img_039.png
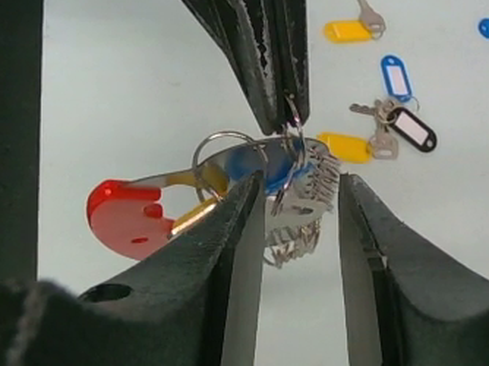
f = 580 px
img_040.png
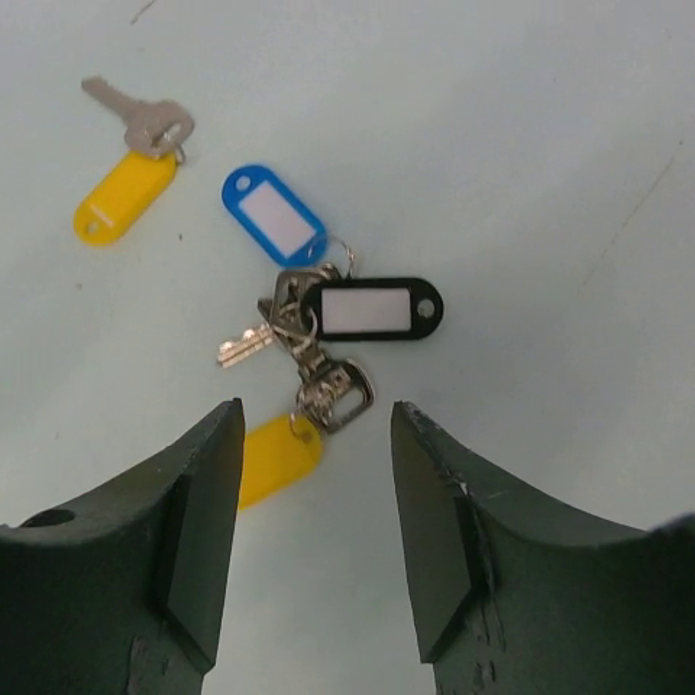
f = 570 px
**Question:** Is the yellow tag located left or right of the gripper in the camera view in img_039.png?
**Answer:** right

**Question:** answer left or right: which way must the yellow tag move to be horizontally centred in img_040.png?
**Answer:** right

